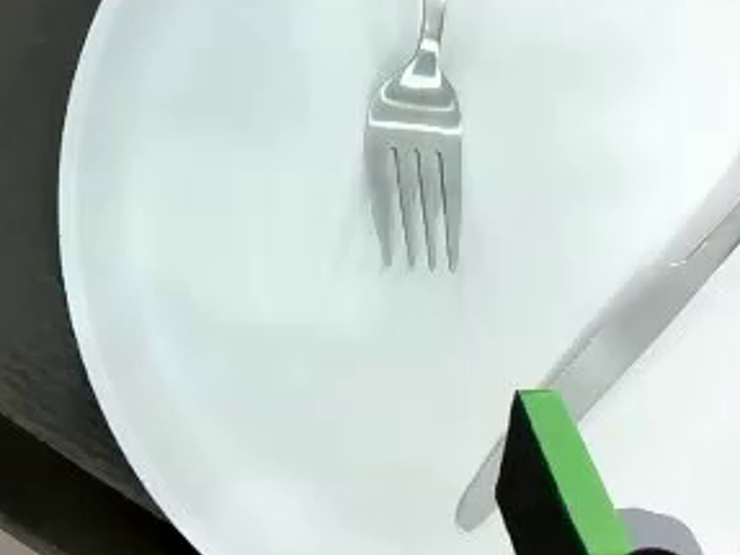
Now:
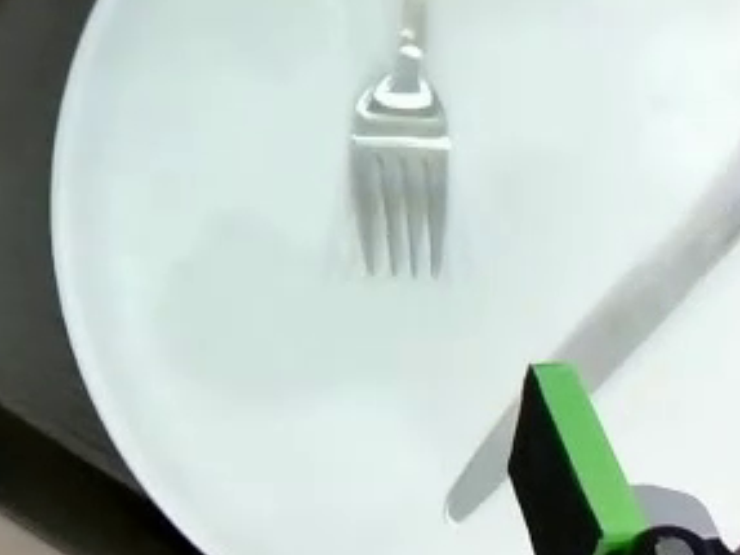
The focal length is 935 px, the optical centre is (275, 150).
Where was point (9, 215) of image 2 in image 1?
[7, 199]
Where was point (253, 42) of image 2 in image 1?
[274, 26]
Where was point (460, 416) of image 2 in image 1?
[471, 421]
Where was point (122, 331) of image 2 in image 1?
[130, 323]
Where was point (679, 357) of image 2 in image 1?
[686, 363]
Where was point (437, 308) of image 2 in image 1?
[449, 309]
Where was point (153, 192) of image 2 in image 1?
[167, 175]
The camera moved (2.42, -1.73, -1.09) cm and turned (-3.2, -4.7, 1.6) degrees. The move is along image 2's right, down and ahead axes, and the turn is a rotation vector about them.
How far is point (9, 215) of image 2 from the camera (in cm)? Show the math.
Match in image 1: (7, 199)
Lens distortion: too large to triangulate
Depth by eye ≈ 25.6 cm
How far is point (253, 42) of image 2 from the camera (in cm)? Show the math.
Match in image 1: (274, 26)
Lens distortion: small
Corrected for the turn = (274, 26) rotated by (3.2, 4.7, -1.6) degrees = (347, -29)
Disparity in x = 347 - 253 = 94 px
Pixels from centre = 347 - 275 = 72 px
Depth = (focal length * move right - pixels from centre * move ahead) / disparity = (935 * 2.42 - 72 * (-1.09)) / 94 = (2262.7 - (-78.48)) / 94 = 2341.18 / 94 = 24.9 cm
